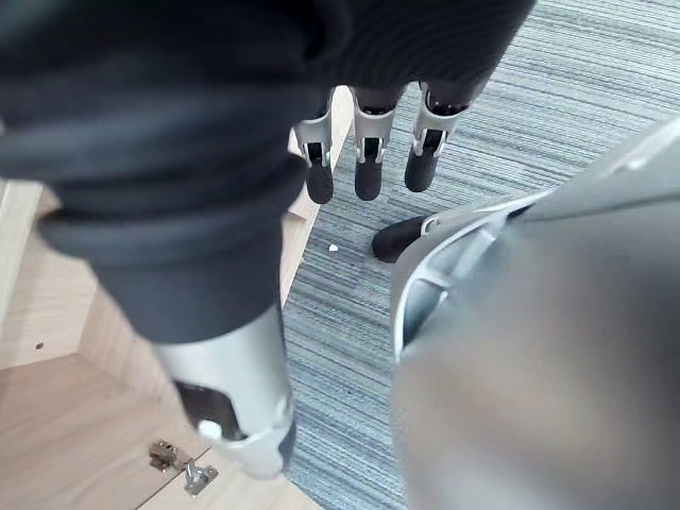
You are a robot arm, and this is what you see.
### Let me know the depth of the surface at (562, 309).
8.1 cm.

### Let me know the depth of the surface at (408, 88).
57.3 cm.

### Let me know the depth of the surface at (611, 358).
6.9 cm.

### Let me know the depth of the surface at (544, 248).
9.4 cm.

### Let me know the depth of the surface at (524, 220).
10.8 cm.

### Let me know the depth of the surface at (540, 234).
9.8 cm.

